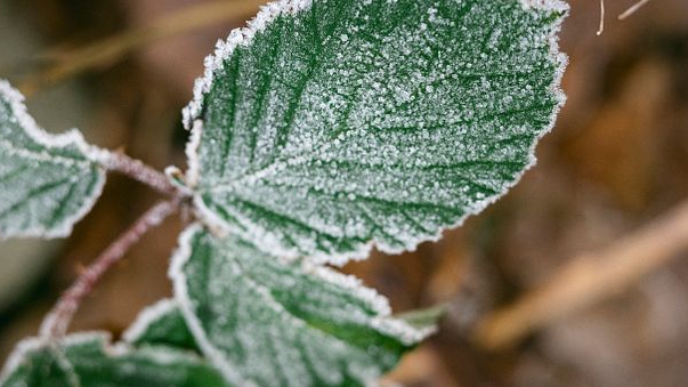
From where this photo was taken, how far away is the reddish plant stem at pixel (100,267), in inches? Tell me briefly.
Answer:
About 5.6 in.
